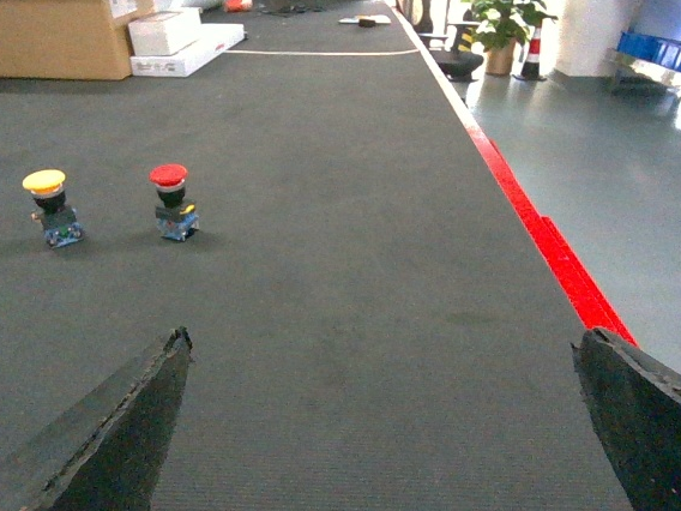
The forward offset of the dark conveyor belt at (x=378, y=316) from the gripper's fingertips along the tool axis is 265 millimeters.
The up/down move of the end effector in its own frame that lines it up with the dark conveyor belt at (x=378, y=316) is 212 millimeters down.
